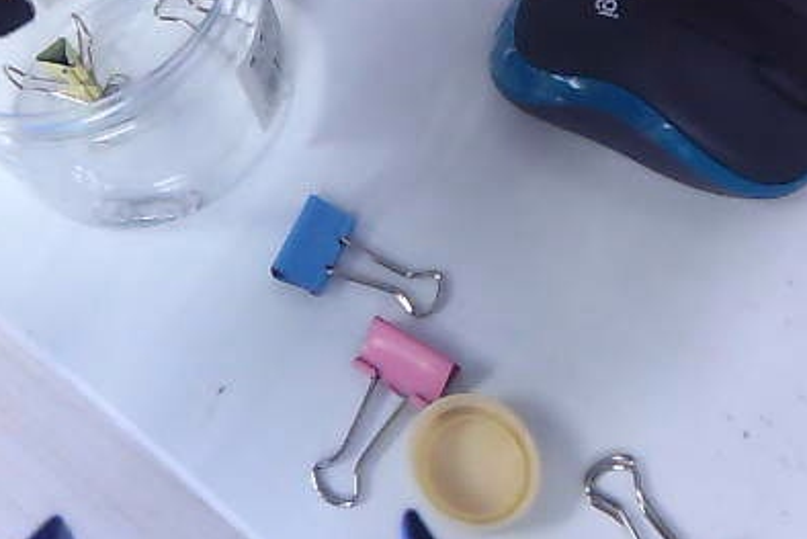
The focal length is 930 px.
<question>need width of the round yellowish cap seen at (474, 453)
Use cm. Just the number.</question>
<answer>3.1</answer>
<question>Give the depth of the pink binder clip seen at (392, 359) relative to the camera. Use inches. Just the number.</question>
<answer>10.0</answer>
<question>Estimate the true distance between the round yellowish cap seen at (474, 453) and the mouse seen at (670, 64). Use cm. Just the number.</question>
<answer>11.5</answer>
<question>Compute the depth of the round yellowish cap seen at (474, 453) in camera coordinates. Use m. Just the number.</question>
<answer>0.242</answer>
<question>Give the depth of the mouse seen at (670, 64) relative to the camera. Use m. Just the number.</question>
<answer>0.249</answer>
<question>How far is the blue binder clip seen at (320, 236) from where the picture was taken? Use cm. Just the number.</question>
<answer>27.3</answer>
